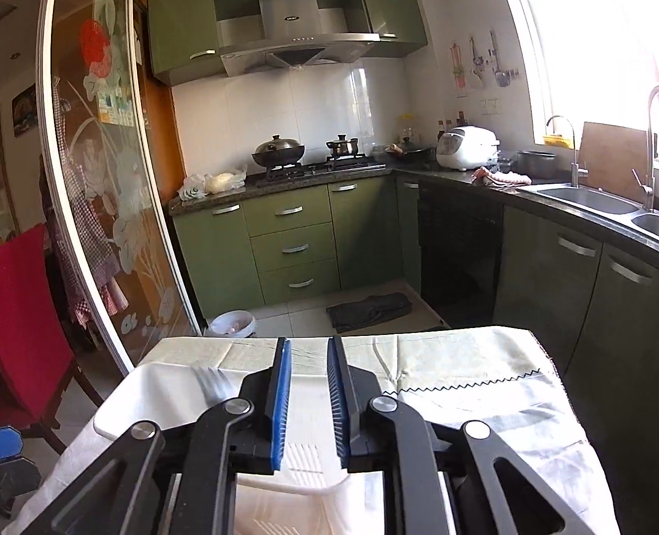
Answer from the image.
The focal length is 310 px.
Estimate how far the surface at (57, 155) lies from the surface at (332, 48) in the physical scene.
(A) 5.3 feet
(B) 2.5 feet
A
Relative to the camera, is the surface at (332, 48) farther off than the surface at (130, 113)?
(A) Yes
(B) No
A
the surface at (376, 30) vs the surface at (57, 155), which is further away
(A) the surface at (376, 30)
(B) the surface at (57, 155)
A
